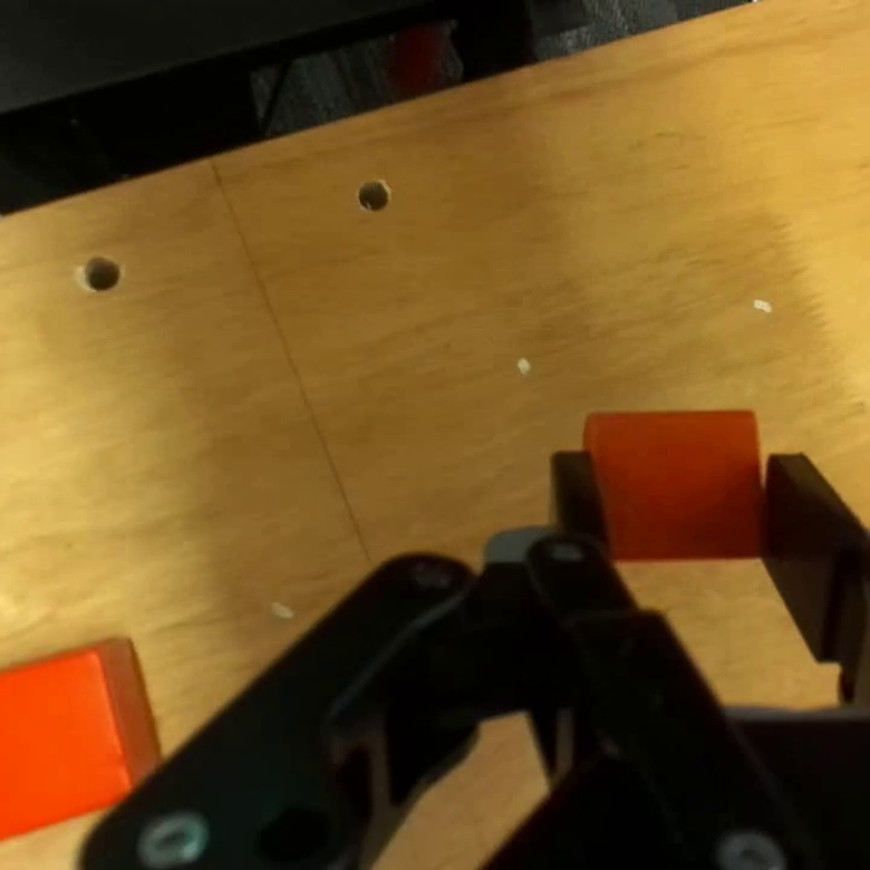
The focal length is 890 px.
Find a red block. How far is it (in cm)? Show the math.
Position in the image: (51, 726)
Edges: (29, 664), (73, 816)
Apparent span = √((73 - 29)² + (816 - 664)²) = 158 px
Real span ≈ 3.8 cm
Distance = focal length × real span / apparent span = 890 × 3.8 / 158 = 21.4 cm
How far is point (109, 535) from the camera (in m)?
0.243
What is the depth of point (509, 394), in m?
0.269
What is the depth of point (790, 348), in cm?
28.9
